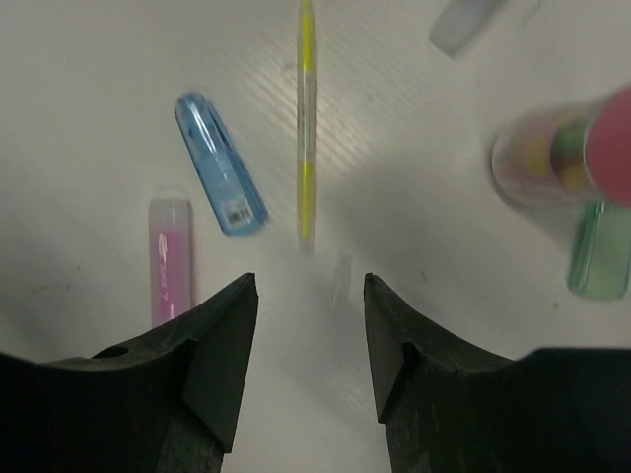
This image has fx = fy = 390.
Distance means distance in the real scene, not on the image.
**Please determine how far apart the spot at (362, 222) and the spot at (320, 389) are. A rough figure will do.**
roughly 4 inches

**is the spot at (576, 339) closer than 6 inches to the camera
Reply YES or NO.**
NO

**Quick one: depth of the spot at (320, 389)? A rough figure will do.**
10 inches from the camera.

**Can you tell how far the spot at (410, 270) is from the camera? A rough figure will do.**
The spot at (410, 270) sits about 9 inches away.

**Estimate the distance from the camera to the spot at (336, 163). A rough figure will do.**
About 9 inches.

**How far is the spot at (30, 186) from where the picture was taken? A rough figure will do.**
The camera is 10 inches from the spot at (30, 186).

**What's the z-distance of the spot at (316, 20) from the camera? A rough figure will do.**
The camera is 8 inches from the spot at (316, 20).

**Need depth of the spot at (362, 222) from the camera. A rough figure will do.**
Close to 9 inches.

